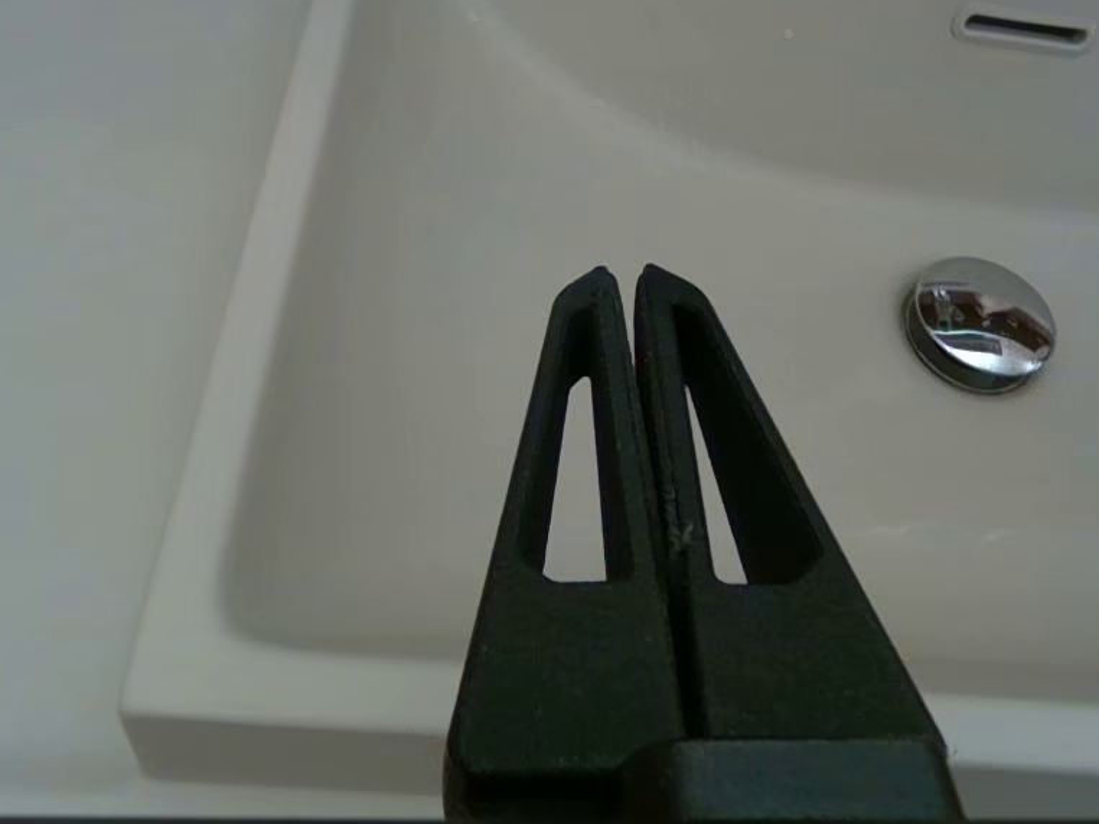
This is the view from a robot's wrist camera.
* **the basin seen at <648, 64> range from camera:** 17.6 inches
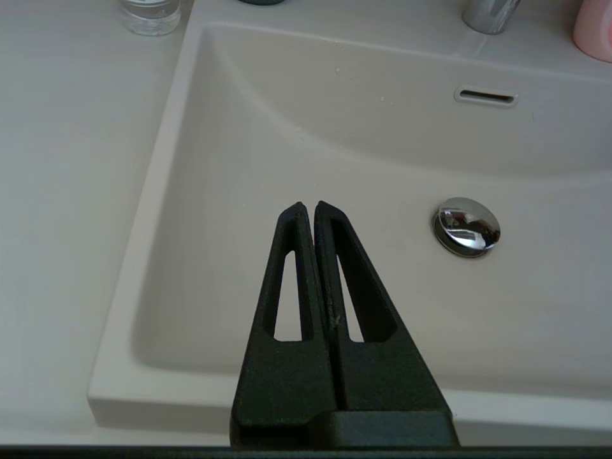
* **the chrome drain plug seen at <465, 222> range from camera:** 17.3 inches
